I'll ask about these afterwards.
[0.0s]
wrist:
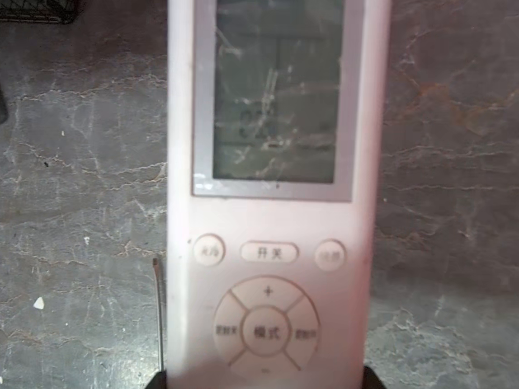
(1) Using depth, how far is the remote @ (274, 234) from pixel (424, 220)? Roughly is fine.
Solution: Roughly 140 mm in a straight line.
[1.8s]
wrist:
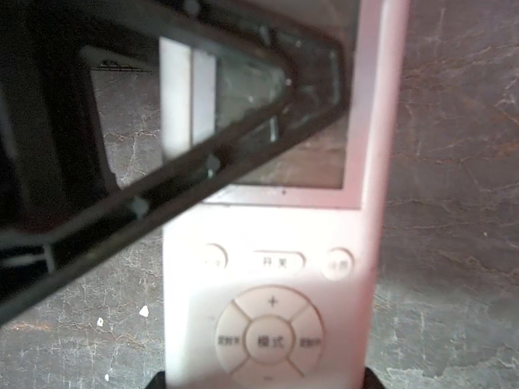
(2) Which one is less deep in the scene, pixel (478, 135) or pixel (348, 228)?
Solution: Looks like pixel (348, 228).
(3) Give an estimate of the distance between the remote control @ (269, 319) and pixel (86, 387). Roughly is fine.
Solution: Somewhere around 273 mm.
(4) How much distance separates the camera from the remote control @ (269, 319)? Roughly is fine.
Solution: About 71 mm from the camera.
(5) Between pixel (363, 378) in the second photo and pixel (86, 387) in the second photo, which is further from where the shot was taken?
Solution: It's pixel (86, 387) in the second photo.
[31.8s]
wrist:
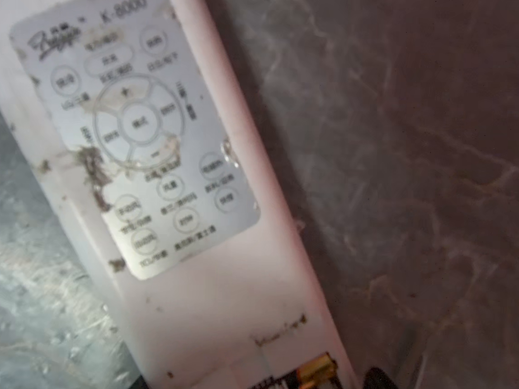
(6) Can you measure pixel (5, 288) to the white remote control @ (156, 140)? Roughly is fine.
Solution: Looks like 62 mm.
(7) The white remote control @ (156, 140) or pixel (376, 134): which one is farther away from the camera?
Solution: Pixel (376, 134) is more distant.
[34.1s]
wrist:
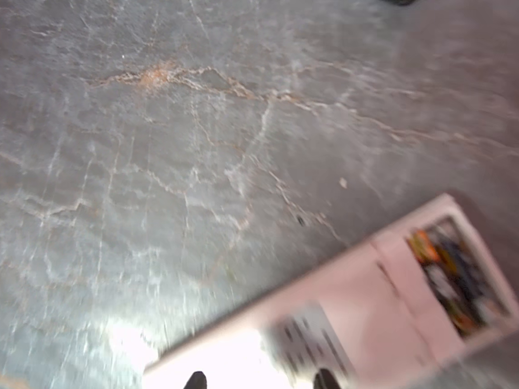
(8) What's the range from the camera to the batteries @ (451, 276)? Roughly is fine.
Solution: The batteries @ (451, 276) sit about 123 mm away.
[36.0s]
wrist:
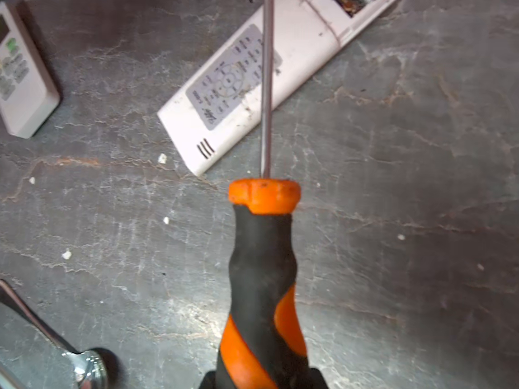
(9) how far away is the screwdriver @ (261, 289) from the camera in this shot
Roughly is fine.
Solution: Roughly 74 mm.
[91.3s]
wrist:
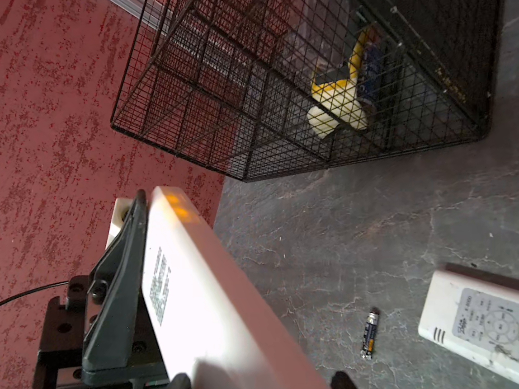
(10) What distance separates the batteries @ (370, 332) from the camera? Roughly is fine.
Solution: Roughly 288 mm.
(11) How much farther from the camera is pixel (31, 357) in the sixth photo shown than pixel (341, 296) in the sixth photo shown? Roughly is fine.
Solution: About 170 mm further away.
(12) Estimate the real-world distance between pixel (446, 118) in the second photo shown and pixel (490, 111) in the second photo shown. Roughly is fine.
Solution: I get 24 mm.
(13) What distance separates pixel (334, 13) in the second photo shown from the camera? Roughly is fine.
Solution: It's roughly 66 mm from the lens.
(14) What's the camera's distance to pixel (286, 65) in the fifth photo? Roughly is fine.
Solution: About 186 mm from the camera.
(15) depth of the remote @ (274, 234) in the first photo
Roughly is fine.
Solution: 73 mm from the camera.
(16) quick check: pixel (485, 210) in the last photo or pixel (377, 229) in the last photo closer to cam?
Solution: Pixel (485, 210) in the last photo, I think.
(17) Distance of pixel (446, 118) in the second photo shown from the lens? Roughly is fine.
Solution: Approximately 206 mm.
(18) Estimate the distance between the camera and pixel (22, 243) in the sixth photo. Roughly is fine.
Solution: 516 mm, roughly.
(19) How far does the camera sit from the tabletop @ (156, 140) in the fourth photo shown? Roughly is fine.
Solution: Looks like 158 mm.
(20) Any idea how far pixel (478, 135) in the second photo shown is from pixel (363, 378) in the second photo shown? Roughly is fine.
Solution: Close to 183 mm.
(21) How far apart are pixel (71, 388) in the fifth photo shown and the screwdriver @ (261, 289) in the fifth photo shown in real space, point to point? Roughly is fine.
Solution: Around 247 mm.
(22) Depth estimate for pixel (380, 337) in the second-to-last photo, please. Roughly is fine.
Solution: Depth: 163 mm.
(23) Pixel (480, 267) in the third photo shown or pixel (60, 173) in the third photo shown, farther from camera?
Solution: Probably pixel (480, 267) in the third photo shown.
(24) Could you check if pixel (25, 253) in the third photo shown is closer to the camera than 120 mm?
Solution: Yes.
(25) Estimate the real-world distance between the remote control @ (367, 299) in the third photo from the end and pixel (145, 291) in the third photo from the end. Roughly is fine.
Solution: They're about 106 mm apart.
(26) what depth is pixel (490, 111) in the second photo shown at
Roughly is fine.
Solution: Looks like 199 mm.
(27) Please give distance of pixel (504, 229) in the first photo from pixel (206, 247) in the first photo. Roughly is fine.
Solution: My estimate is 176 mm.
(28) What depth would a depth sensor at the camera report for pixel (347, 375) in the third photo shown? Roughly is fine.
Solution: 85 mm from the camera.
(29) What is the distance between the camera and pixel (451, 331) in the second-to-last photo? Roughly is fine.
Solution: 153 mm.
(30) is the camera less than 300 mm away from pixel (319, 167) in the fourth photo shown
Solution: Yes.
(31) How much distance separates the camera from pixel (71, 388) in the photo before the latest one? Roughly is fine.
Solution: The camera is 229 mm from pixel (71, 388) in the photo before the latest one.
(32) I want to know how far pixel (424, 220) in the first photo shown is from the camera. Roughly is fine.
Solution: Roughly 178 mm.
